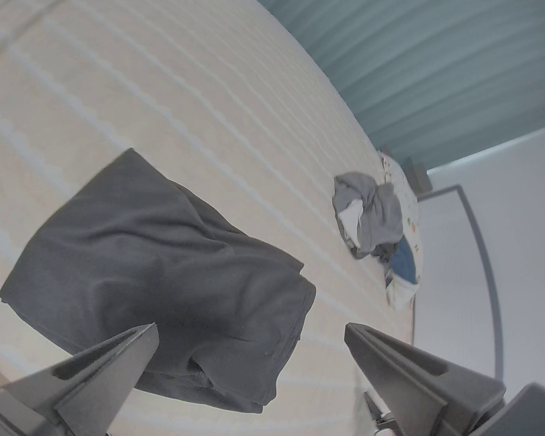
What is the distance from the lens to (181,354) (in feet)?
0.49

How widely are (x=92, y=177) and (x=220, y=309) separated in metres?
0.19

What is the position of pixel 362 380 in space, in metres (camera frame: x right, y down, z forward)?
(0.240, 0.405, 0.407)

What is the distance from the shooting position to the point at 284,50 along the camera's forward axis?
26.86 inches

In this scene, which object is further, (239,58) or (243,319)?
(239,58)

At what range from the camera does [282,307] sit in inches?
9.77

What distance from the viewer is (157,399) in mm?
130

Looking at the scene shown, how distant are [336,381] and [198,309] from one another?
0.35 m

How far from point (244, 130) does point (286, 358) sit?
1.170 ft

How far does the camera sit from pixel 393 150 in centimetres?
154.5

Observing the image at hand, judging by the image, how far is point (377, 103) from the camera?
4.240 feet

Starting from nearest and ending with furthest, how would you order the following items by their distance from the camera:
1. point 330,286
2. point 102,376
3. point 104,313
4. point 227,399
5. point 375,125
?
1. point 102,376
2. point 104,313
3. point 227,399
4. point 330,286
5. point 375,125

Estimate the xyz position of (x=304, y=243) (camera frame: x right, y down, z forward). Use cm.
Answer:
(5.8, 4.6, 36.4)

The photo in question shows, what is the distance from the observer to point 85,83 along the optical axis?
0.515 feet

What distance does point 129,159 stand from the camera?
6.81 inches

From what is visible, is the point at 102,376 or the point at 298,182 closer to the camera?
the point at 102,376

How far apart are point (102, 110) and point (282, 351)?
0.37 m

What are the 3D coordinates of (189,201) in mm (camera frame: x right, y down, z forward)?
(-83, -17, 193)

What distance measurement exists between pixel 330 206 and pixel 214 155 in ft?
1.01

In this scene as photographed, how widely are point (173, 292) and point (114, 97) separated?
240 millimetres

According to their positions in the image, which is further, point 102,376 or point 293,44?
point 293,44

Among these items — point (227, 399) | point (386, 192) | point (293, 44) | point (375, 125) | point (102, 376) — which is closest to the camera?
point (102, 376)

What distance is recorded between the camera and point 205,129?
27.2cm
